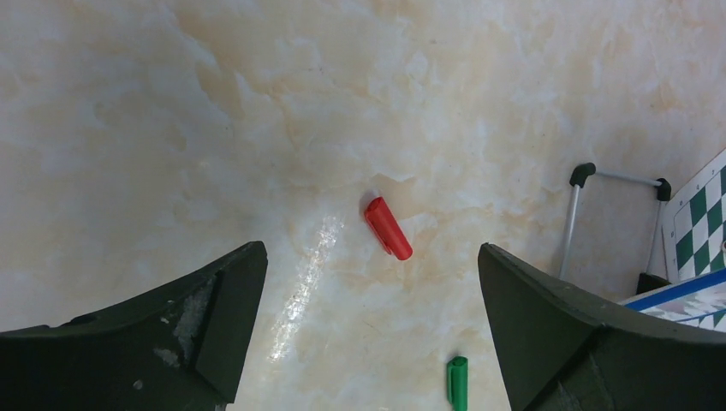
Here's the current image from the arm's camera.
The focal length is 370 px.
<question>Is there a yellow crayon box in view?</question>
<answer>no</answer>
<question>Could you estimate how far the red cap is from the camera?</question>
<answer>The red cap has a depth from the camera of 0.21 m.</answer>
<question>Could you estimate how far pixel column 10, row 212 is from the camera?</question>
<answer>The depth of pixel column 10, row 212 is 0.14 m.</answer>
